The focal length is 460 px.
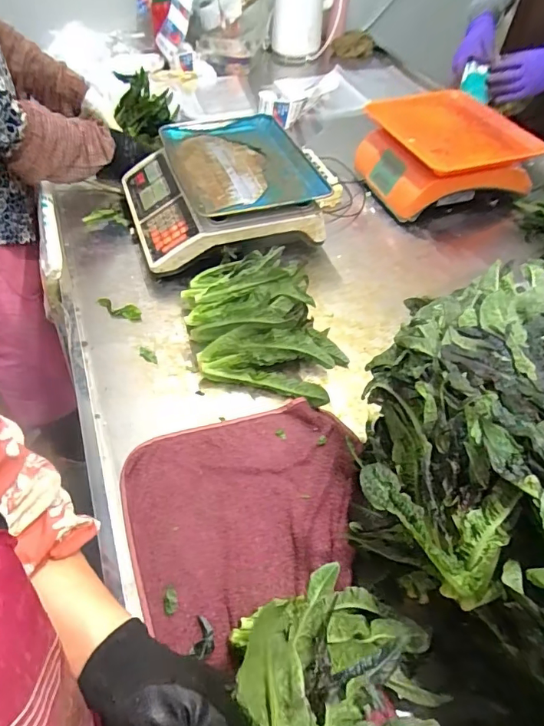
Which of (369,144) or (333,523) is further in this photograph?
(369,144)

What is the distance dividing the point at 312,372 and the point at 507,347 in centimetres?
31.3

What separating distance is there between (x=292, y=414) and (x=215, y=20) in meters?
1.213

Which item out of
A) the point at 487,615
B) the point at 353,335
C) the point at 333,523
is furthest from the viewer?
the point at 353,335

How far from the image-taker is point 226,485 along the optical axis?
0.545 meters

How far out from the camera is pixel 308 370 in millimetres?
681

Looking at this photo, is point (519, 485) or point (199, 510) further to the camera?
point (199, 510)

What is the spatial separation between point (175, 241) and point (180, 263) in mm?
39

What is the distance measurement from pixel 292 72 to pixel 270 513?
139.6cm

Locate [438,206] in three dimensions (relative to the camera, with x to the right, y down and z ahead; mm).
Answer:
(316, -297, 942)

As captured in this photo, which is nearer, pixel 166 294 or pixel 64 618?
pixel 64 618

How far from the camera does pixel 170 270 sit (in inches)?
30.91

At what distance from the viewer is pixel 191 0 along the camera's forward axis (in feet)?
4.172

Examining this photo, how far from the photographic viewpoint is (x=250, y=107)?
4.249ft

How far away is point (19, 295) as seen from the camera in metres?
0.922

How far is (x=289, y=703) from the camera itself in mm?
243

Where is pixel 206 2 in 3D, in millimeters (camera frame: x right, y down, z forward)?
(-175, -923, 1262)

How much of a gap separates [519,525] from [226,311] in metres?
0.448

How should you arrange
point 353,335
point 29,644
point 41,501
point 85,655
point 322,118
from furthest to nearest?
1. point 322,118
2. point 353,335
3. point 41,501
4. point 85,655
5. point 29,644

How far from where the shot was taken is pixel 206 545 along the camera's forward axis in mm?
493

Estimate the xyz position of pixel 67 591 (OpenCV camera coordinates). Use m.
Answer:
(-0.151, 0.168, 0.311)

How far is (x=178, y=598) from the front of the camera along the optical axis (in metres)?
0.453

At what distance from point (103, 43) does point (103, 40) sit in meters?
0.015
